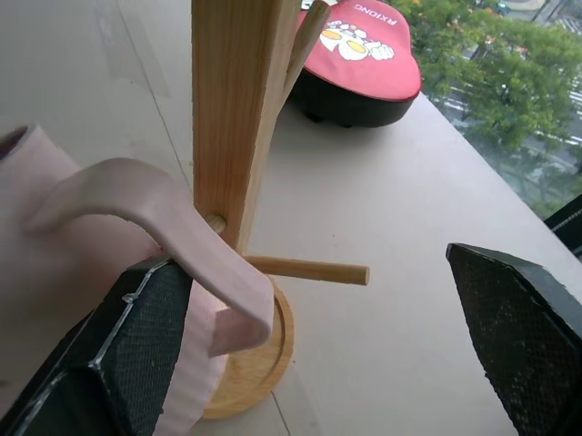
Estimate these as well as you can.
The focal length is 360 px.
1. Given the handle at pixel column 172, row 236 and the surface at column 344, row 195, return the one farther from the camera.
The surface at column 344, row 195
